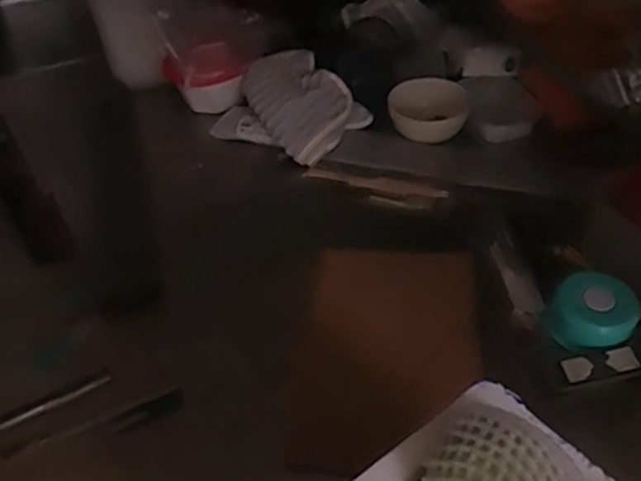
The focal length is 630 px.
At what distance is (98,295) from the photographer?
5.487ft

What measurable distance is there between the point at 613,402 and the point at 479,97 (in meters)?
0.458

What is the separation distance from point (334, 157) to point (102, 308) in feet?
3.452

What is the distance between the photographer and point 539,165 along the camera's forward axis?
0.837m

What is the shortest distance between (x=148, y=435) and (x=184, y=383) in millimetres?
137

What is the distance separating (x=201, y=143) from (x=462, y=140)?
0.382m

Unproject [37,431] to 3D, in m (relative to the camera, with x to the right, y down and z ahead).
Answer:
(-0.640, 0.432, 1.435)

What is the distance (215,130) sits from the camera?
3.037 feet

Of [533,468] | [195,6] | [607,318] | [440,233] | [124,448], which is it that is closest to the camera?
[533,468]

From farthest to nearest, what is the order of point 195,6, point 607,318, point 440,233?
1. point 195,6
2. point 440,233
3. point 607,318

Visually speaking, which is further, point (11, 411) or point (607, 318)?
point (11, 411)

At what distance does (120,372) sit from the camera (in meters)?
1.496

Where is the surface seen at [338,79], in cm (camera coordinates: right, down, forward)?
(2.4, -22.2, 87.6)

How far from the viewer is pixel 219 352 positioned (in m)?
1.365

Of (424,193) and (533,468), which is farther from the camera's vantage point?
(424,193)

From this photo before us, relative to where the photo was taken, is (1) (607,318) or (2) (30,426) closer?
(1) (607,318)

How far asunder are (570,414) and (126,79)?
2.515ft

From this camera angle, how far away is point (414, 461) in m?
0.386

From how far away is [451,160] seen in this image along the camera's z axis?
0.862m

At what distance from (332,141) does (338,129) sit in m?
0.019

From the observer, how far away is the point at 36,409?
4.808 ft

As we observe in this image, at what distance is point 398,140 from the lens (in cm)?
88.6

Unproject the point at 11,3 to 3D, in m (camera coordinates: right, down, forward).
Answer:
(-0.531, -0.407, 1.093)
